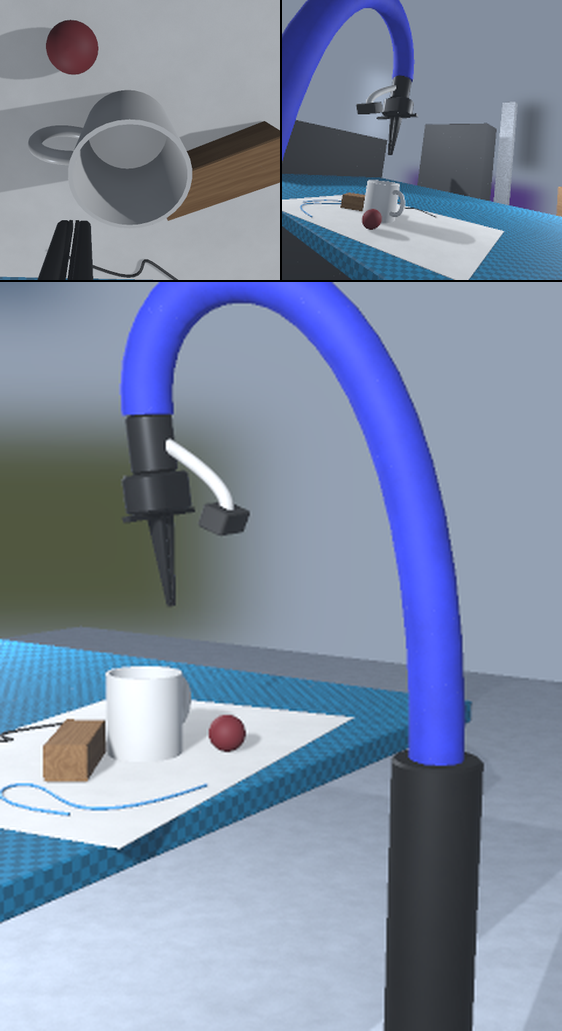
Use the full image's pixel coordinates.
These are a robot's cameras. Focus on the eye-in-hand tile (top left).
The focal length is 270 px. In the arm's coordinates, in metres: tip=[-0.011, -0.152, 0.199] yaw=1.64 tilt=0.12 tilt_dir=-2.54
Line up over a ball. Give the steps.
Ball: at (71, 47)
Where the gripper would land: (102, 112)
Offset right in the picture ≈ -0.020 m
Offset up in the picture ≈ 0.057 m
Picture right, in the arm's axes = (cos(yaw), sin(yaw)) = (cos(1.64), sin(1.64)) = (-0.069, 0.998)
Picture up, in the arm's axes = (-sin(yaw), cos(yaw)) = (-0.998, -0.069)
Move = offset right × picture right + offset up × picture up = -0.020 × (-0.069, 0.998) + 0.057 × (-0.998, -0.069) = (-0.056, -0.024) m
Target = tip + move = (-0.011, -0.152) + (-0.056, -0.024) = (-0.067, -0.176) m
Length of the move = √((-0.056)² + (-0.024)²) = 0.061 m
Already lined up (within 0.02 m)? 0.061 ≥ 0.02, so no
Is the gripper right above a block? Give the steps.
Block: at (237, 167)
Where the gripper would land: (102, 112)
Offset right in the picture ≈ 0.115 m
Offset up in the picture ≈ -0.034 m
Picture right, in the arm's axes = (cos(yaw), sin(yaw)) = (cos(1.64), sin(1.64)) = (-0.069, 0.998)
Picture up, in the arm's axes = (-sin(yaw), cos(yaw)) = (-0.998, -0.069)
Move = offset right × picture right + offset up × picture up = 0.115 × (-0.069, 0.998) + (-0.034) × (-0.998, -0.069) = (0.026, 0.117) m
Target = tip + move = (-0.011, -0.152) + (0.026, 0.117) = (0.015, -0.035) m
Length of the move = √(0.026² + 0.117²) = 0.120 m
Lined up (within 0.02 m)? 0.120 ≥ 0.02, so no
